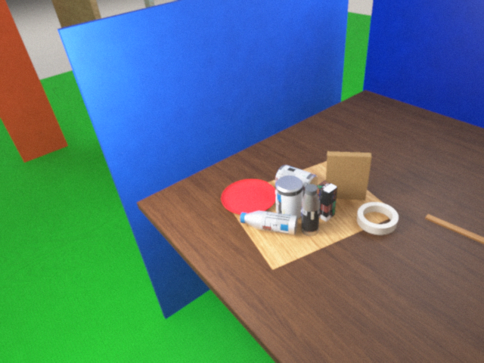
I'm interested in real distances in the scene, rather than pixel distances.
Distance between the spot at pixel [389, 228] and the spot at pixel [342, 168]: 7.9 inches
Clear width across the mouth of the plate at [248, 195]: 6.5 inches
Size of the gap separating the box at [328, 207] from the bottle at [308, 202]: 1.3 inches
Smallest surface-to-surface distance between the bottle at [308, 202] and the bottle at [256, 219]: 0.5 inches
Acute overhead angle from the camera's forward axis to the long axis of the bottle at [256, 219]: 69°
